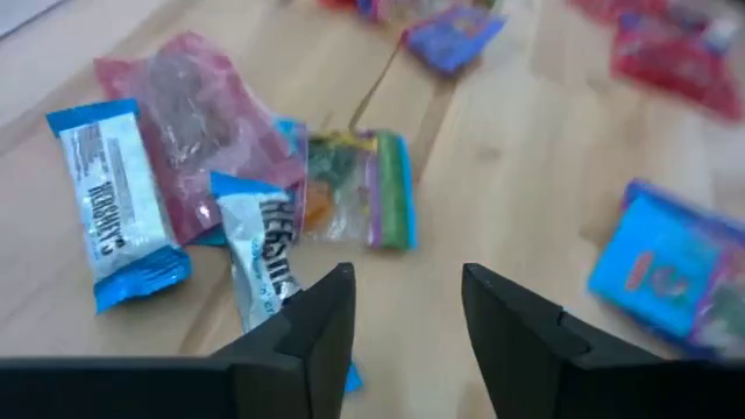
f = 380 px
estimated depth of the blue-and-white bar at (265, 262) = 131 mm
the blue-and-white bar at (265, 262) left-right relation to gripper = left
